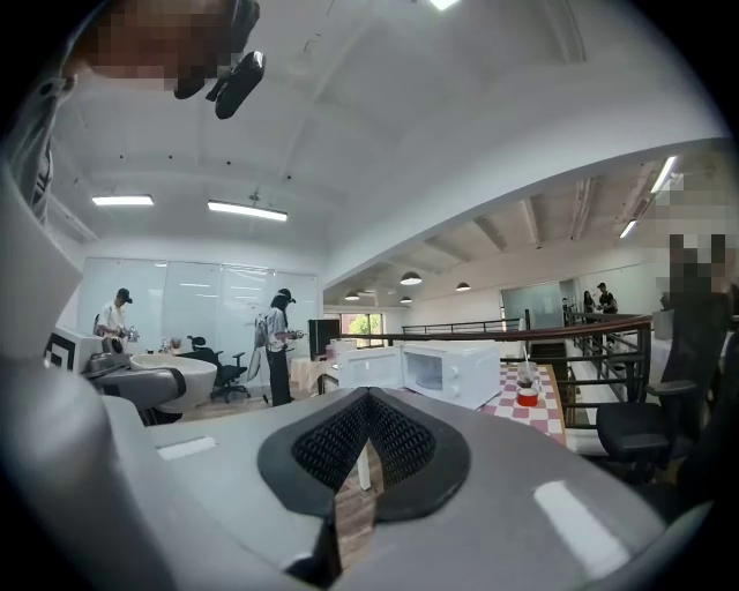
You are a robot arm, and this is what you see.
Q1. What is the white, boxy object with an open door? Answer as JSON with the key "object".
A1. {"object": "microwave"}

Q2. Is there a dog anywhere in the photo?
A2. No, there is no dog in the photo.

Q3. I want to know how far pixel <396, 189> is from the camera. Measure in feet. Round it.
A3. 7 ft.

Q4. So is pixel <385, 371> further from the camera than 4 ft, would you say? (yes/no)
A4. No.

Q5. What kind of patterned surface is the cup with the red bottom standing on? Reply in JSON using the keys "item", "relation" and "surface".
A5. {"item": "cup", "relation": "on", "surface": "checkered tablecloth"}

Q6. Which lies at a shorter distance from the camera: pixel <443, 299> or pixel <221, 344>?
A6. Pixel <221, 344>.

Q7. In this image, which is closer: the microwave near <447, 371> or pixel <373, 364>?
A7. The microwave near <447, 371>.

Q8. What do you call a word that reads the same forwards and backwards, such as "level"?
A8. Such a word is called a palindrome.

